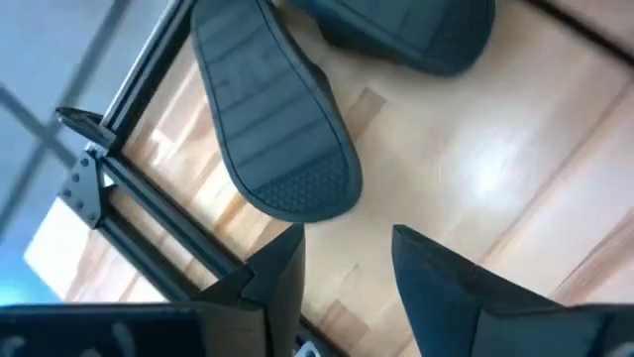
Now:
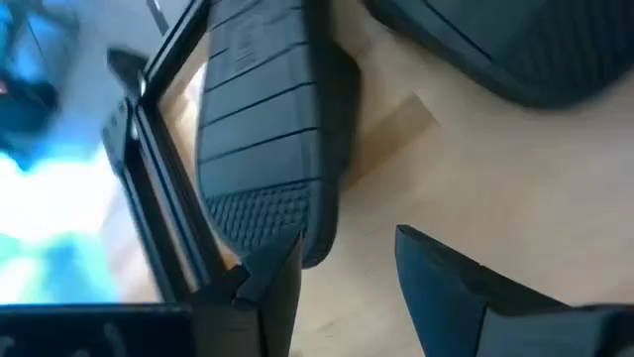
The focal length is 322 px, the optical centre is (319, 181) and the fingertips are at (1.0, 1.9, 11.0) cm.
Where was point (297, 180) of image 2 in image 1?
[332, 148]
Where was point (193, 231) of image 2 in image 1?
[207, 243]
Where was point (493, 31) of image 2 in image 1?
[419, 33]
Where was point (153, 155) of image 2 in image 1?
[139, 193]
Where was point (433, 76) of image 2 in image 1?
[374, 74]
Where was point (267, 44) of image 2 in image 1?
[267, 69]
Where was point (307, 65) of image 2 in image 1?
[311, 76]
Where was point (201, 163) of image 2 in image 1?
[237, 167]
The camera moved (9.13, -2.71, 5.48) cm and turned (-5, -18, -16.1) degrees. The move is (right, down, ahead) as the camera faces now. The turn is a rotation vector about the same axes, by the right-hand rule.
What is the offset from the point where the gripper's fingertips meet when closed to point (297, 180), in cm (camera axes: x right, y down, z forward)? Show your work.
Same point in image 1: (332, 148)
Lens distortion: small
Corrected for the turn = (332, 148) rotated by (5, 18, 16.1) degrees = (452, 136)
Parallax in x = 452 − 297 = 155 px
Pixels from centre = 452 − 319 = 133 px
Depth = (focal length × move right − pixels from centre × move ahead) / parallax = (322 × 9.13 − 133 × 5.48) / 155 = (2939.86 − 728.84) / 155 = 2211.02 / 155 = 14.3 cm
Right of the camera = (x − centre x) × depth / focal length = (297 − 319) × 14.3 / 322 = -1.0 cm
Down from the camera = (y − centre y) × depth / focal length = (180 − 181) × 14.3 / 322 = 0.0 cm
Offset = (right, down, depth) − fingertips = (-1.0, 0.0, 14.3) − (1.0, 1.9, 11.0) = (-2.0, -1.9, 3.3) cm
Between the fingers? no
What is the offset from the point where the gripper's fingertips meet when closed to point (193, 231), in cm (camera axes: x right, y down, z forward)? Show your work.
Same point in image 1: (207, 243)
Lens distortion: small
Corrected for the turn = (207, 243) rotated by (5, 18, 16.1) degrees = (304, 194)
Parallax in x = 304 − 193 = 111 px
Pixels from centre = 304 − 319 = -15 px
Depth = (focal length × move right − pixels from centre × move ahead) / parallax = (322 × 9.13 − (-15) × 5.48) / 111 = (2939.86 − (-82.2)) / 111 = 3022.06 / 111 = 27.2 cm
Right of the camera = (x − centre x) × depth / focal length = (193 − 319) × 27.2 / 322 = -10.6 cm
Down from the camera = (y − centre y) × depth / focal length = (231 − 181) × 27.2 / 322 = 4.2 cm
Offset = (right, down, depth) − fingertips = (-10.6, 4.2, 27.2) − (1.0, 1.9, 11.0) = (-11.6, 2.3, 16.2) cm
Between the fingers? no
